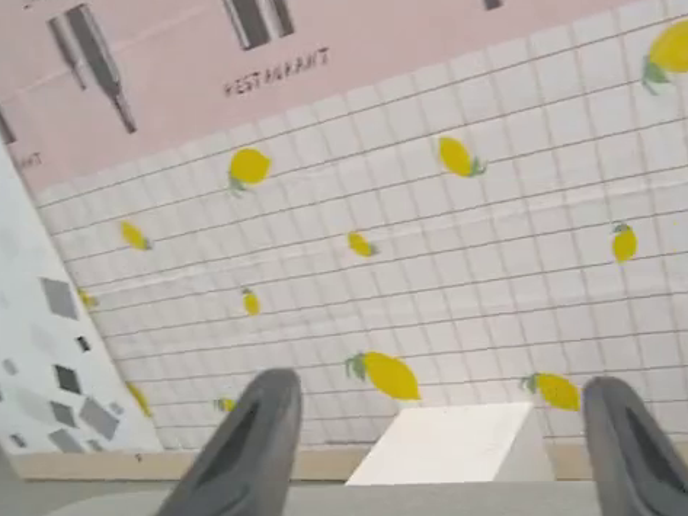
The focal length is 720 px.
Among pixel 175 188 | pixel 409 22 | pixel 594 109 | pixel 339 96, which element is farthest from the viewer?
pixel 175 188

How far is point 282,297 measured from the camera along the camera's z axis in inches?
45.12

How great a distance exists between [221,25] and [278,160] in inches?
7.47

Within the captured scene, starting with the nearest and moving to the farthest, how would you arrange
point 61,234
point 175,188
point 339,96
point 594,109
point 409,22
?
point 594,109
point 409,22
point 339,96
point 175,188
point 61,234

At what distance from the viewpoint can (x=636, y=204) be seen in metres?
0.827

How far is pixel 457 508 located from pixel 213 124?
75.7cm

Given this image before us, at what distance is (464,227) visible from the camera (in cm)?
94.6

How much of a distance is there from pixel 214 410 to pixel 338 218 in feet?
1.658

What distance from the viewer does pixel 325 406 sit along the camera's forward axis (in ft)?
3.917

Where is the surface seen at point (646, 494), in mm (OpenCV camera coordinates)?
(35, 28, 79)

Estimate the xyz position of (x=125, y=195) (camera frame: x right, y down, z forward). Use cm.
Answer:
(-34.8, -9.8, 122.1)

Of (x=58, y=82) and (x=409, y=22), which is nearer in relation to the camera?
(x=409, y=22)

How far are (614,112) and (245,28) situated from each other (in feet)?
1.616

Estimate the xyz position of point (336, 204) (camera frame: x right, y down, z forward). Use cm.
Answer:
(-0.7, -7.4, 103.1)

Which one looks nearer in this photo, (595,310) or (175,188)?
(595,310)

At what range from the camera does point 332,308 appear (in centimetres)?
110.6

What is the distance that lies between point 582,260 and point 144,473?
1.061 metres

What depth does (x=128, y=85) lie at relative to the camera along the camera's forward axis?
112.7 cm

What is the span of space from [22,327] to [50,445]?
31.8 centimetres

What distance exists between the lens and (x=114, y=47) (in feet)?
3.654

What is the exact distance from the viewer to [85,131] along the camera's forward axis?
1.206 m

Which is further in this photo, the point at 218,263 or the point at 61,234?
the point at 61,234

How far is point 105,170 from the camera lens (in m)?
1.218
